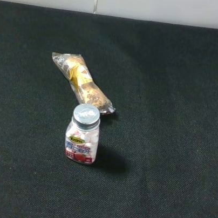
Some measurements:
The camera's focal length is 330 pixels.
Q1. How far should the jaws open to grab the capped bottle at pixel 82,136? Report lengths in inches.
A1. 1.6 inches

Q2. How far from the snack packet at pixel 82,83 is the capped bottle at pixel 82,136? Report lengths in inches.
A2. 4.4 inches

Q3. How far away does the snack packet at pixel 82,83 sit from the point where this was shot? Report lengths in inches.
A3. 18.6 inches

